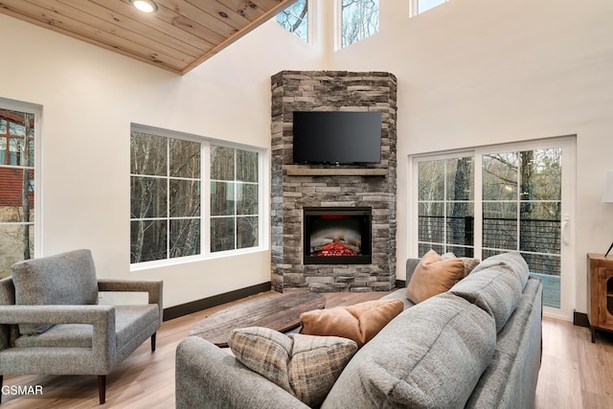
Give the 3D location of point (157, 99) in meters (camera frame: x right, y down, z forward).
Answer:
(-1.51, -1.07, 3.05)

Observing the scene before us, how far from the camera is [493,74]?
3.49 m

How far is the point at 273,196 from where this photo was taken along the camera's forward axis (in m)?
4.16

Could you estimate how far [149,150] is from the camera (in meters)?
3.14

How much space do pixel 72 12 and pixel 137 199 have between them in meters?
1.60

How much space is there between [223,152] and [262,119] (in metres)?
0.74

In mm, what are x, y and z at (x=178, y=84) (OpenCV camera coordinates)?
(-1366, -1279, 3205)

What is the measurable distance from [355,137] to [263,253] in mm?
1988

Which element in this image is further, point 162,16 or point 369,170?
point 369,170

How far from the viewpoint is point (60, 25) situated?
7.73 feet

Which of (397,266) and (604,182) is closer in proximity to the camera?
(604,182)

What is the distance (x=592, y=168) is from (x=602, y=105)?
596 millimetres

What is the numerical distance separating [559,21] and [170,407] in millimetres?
4809

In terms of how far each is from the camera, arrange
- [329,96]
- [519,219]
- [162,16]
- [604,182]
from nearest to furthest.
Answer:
[162,16]
[604,182]
[519,219]
[329,96]

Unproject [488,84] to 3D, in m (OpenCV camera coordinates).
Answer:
(2.14, -1.41, 3.53)

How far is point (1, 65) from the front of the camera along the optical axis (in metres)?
2.20

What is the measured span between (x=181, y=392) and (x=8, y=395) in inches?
64.0

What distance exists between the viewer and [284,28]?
14.6ft

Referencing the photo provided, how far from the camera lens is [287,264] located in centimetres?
403

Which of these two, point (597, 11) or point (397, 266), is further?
point (397, 266)

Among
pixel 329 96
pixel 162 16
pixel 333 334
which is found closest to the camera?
pixel 333 334

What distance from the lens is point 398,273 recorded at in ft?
13.9

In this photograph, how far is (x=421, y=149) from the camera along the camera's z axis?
13.3 ft
